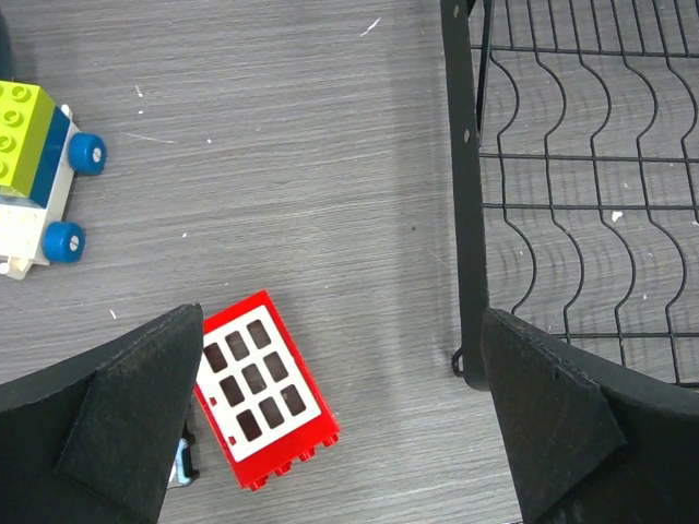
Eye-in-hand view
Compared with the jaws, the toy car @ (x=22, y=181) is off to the left.
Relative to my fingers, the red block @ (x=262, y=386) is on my left.
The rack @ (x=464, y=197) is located 16.9 cm from the end effector's fingertips.
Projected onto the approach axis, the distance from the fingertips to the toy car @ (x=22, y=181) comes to 12.7 cm.
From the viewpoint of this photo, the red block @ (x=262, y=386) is 27.4 cm away.
